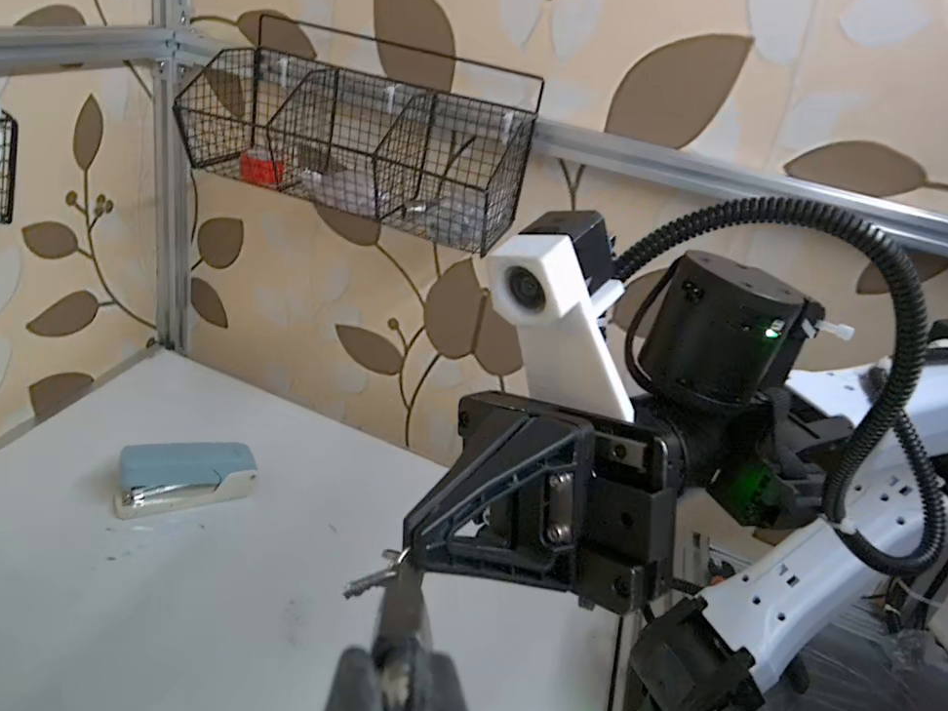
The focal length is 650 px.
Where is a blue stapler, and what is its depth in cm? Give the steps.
Position in the image: (172, 475)
Endpoints: (120, 483), (255, 461)
Span in the image = √((255 - 120)² + (483 - 461)²) = 137 px
Physical span ≈ 14.0 cm
Depth = focal length · physical span / span in the image = 650 · 14.0 / 137 = 66.4 cm
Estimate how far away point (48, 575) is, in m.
0.62
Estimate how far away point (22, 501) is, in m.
0.70
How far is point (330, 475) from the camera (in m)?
0.80
